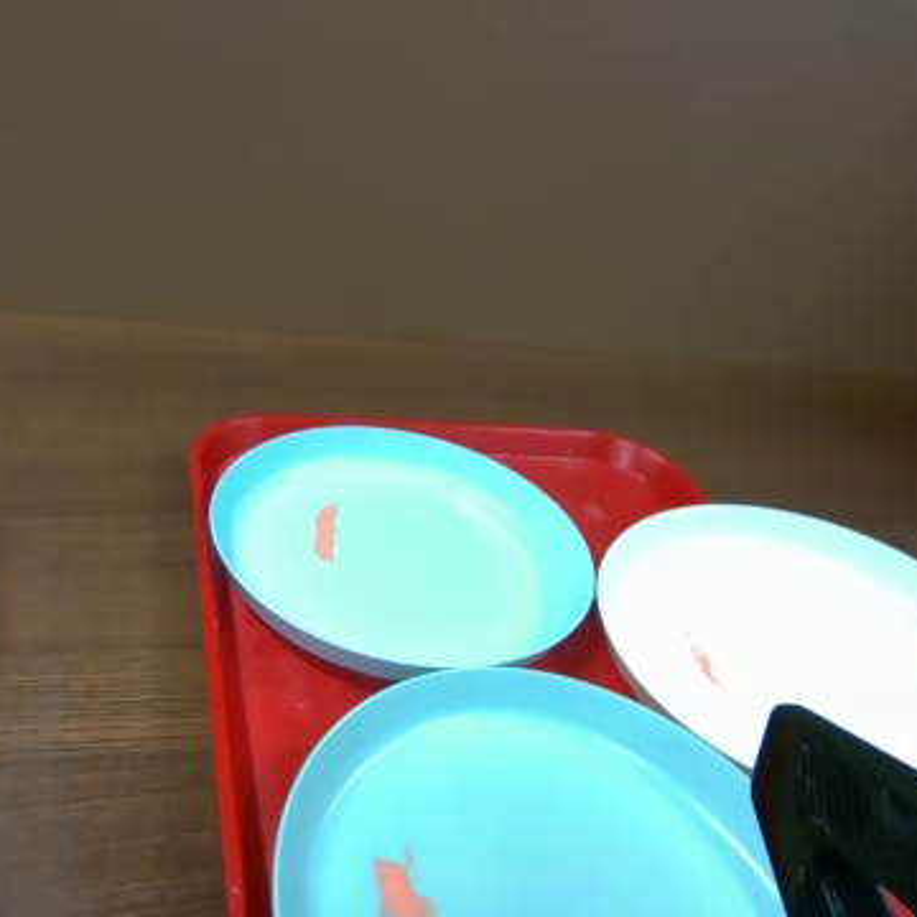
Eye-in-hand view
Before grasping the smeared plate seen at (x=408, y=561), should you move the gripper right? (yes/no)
yes

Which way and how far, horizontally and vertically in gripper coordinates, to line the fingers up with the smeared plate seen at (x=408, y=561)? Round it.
3 centimetres right / 15 centimetres down

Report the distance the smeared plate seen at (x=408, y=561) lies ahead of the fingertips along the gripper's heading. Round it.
27 centimetres

